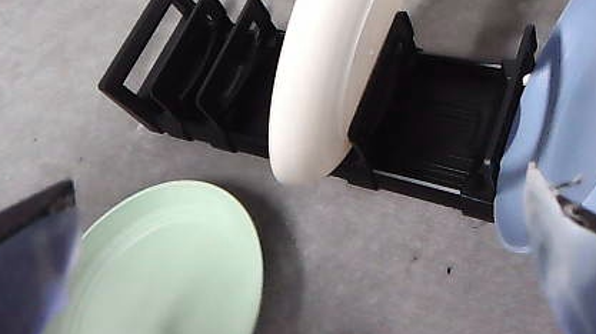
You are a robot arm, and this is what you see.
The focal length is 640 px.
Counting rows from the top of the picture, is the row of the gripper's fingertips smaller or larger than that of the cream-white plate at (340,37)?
larger
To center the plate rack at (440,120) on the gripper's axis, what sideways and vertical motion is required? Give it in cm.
10.0 centimeters to the right; 13.5 centimeters down
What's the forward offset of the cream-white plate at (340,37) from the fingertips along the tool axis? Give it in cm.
21.2 centimeters
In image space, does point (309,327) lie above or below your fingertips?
below
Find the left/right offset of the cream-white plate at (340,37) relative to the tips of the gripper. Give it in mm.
18 millimeters to the right
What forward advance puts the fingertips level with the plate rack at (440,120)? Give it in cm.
32.4 centimeters
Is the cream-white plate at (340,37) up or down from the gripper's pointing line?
down
